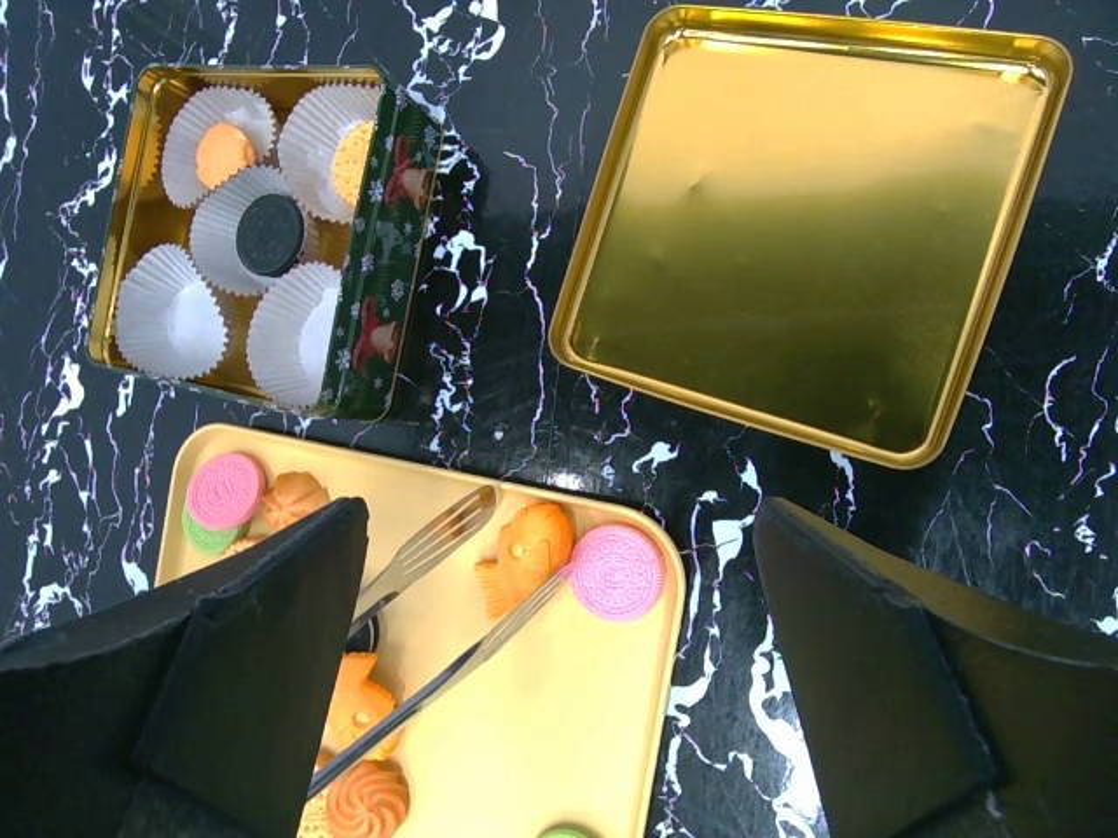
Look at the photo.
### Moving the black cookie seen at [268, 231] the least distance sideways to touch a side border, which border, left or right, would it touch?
left

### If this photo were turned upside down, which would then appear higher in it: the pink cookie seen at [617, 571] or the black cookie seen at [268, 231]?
the pink cookie

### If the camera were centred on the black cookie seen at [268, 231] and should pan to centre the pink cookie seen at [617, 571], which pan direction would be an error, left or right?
left

